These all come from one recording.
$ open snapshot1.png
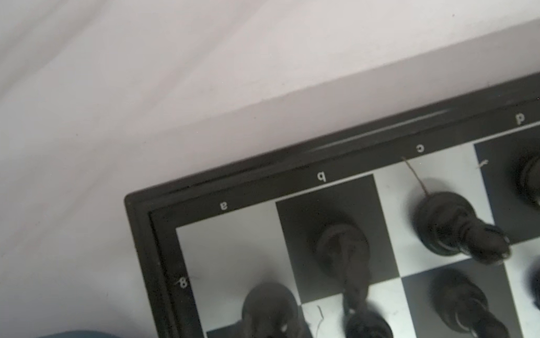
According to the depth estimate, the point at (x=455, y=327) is 12 centimetres from the camera.
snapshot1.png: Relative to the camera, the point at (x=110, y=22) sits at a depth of 14 centimetres.
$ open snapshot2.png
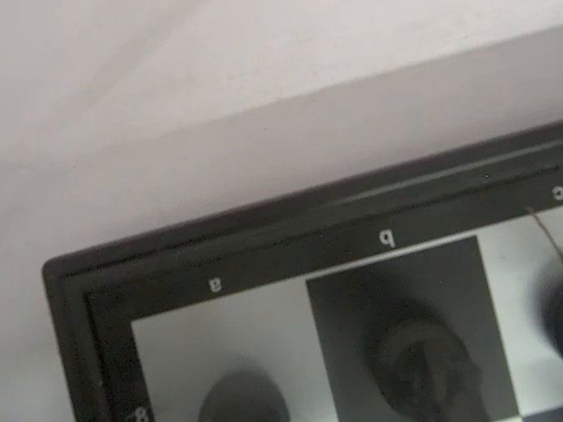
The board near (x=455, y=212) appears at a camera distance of 12 centimetres.
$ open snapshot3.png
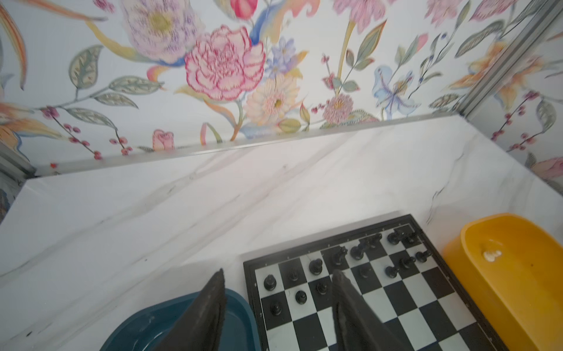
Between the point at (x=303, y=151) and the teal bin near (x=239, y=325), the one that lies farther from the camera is the point at (x=303, y=151).
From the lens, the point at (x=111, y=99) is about 37 centimetres away.
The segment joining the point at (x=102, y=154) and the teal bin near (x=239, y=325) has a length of 45 centimetres.
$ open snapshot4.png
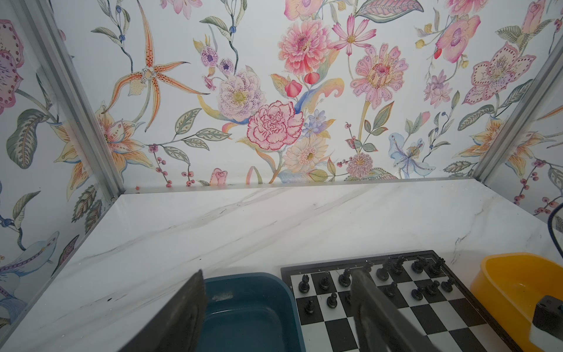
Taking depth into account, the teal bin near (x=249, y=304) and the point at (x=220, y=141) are 38 centimetres apart.
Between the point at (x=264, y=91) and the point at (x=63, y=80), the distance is 41 centimetres.
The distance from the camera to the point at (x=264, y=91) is 50 centimetres.
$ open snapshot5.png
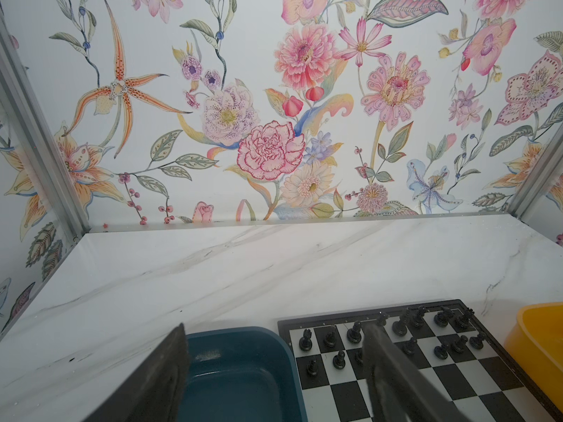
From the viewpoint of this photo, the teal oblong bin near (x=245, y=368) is 32 centimetres away.
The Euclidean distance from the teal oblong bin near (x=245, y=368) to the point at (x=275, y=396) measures 5 centimetres.
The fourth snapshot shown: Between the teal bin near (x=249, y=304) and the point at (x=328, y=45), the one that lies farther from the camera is the point at (x=328, y=45).
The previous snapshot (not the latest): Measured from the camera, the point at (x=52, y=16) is 37 centimetres away.
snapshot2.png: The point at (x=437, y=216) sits 12 centimetres from the camera.
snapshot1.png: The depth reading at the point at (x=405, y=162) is 12 centimetres.
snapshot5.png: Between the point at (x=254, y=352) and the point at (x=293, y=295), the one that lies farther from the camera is the point at (x=293, y=295).
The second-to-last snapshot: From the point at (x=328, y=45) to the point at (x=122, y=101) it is 50 centimetres.
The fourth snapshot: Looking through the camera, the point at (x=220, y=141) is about 54 centimetres away.
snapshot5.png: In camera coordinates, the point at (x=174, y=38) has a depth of 41 centimetres.
